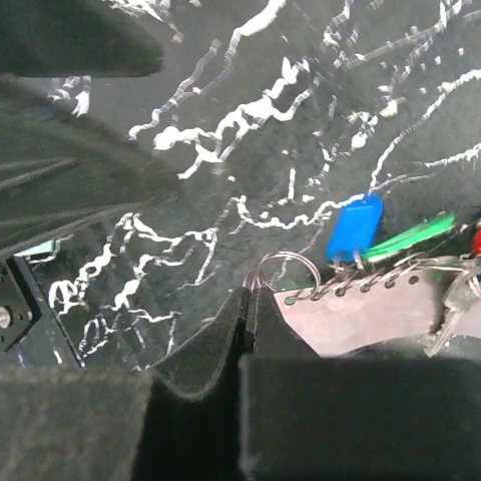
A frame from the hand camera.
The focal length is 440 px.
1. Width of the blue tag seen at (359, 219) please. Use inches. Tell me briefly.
I'd say 0.8 inches.
